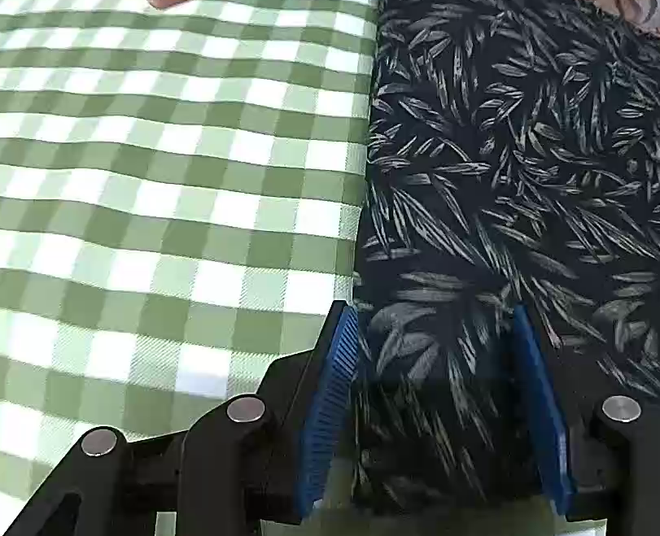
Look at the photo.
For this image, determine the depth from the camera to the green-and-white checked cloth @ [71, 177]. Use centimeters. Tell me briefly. Roughly 17.2 centimetres.
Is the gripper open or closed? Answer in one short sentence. The gripper is open.
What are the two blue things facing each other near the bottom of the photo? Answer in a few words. The gripper's finger pads
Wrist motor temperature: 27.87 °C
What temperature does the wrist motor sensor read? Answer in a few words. 27.87 °C
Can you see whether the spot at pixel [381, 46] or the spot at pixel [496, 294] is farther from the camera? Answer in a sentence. The more distant is the spot at pixel [381, 46].
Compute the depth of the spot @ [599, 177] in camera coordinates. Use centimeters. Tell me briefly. 15.5 centimetres from the camera.
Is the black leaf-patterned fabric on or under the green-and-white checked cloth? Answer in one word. On
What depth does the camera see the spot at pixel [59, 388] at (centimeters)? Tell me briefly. Maybe 13.7 centimetres.
